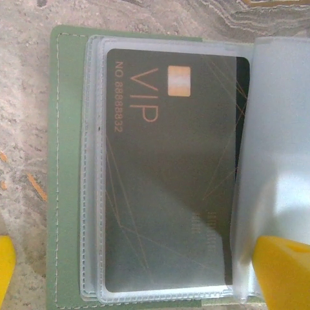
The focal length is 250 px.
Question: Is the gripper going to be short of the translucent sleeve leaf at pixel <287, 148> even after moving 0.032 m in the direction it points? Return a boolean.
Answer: False

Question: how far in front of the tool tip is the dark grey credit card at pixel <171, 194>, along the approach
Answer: 0.7 cm.

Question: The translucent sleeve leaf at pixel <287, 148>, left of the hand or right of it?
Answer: Right.

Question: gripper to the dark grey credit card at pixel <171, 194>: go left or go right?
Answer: Right.

